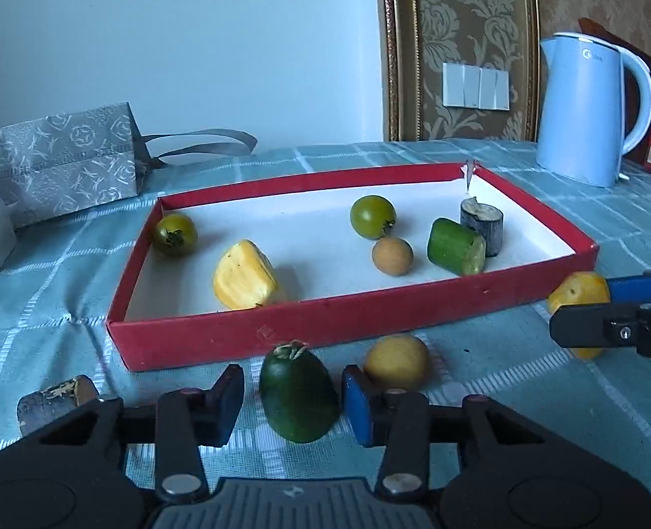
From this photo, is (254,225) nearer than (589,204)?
Yes

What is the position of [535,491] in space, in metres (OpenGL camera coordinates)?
(0.039, -0.039, -0.051)

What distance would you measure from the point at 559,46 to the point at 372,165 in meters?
0.37

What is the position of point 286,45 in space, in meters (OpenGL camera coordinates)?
(-0.066, 0.424, -0.636)

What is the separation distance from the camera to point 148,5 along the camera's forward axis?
0.52m

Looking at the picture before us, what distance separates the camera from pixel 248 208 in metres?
0.33

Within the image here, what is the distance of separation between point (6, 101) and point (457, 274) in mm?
846

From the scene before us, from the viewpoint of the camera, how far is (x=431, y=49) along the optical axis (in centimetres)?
62.0

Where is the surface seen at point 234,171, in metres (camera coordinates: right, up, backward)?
(-0.120, 0.125, -0.480)

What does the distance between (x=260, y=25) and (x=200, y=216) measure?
1.635 feet

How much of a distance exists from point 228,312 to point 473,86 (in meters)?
0.73

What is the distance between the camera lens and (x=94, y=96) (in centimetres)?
57.3

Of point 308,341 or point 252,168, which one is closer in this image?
point 308,341

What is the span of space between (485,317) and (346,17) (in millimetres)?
673

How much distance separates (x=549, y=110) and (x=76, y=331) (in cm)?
65.7

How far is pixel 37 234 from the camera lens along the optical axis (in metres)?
0.34

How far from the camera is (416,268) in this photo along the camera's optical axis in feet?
0.85

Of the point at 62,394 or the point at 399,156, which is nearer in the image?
the point at 62,394

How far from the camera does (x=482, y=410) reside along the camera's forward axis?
8.6 centimetres

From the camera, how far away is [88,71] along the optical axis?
0.55 meters

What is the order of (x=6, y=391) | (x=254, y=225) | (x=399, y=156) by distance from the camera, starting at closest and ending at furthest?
(x=6, y=391) → (x=254, y=225) → (x=399, y=156)

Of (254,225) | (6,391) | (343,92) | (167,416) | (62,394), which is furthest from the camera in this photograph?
(343,92)

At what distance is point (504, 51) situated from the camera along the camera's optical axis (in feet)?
2.14
